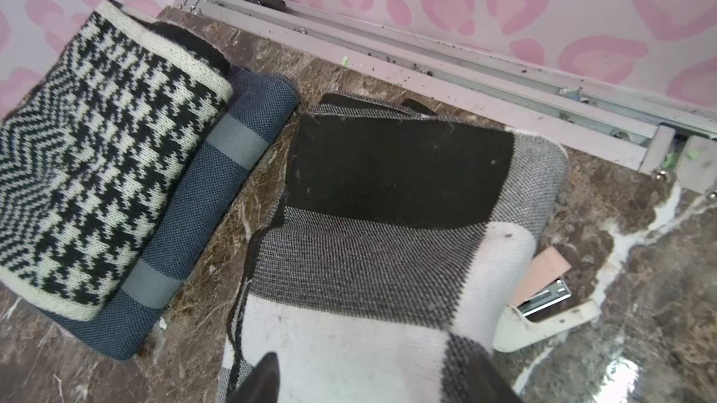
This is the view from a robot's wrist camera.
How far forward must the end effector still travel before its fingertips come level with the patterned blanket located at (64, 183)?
167 millimeters
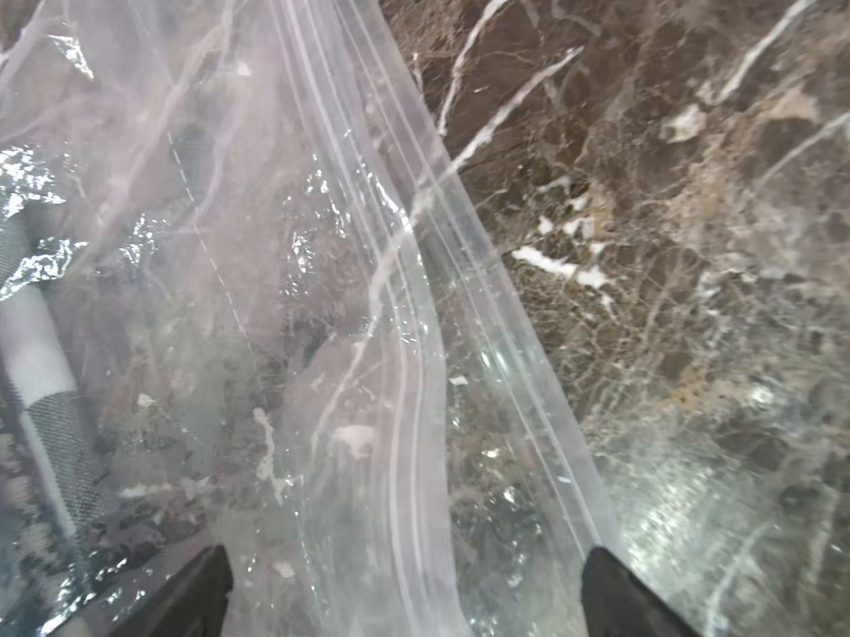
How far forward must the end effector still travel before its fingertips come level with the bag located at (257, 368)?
119 millimeters
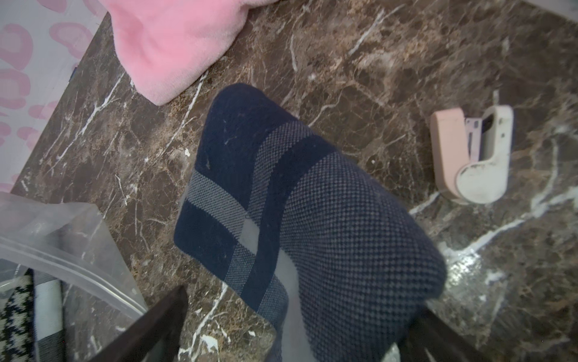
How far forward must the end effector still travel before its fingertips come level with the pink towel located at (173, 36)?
208 millimeters
